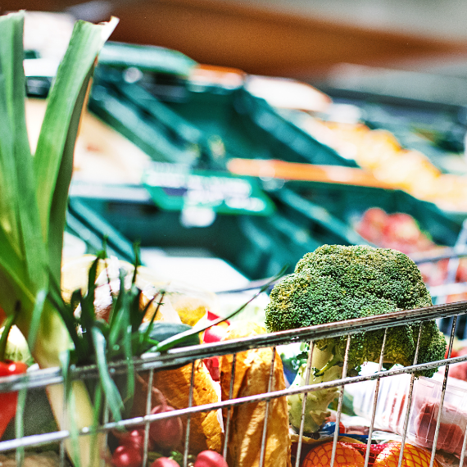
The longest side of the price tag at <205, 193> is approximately 25 cm.
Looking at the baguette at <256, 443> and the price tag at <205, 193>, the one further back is the price tag.
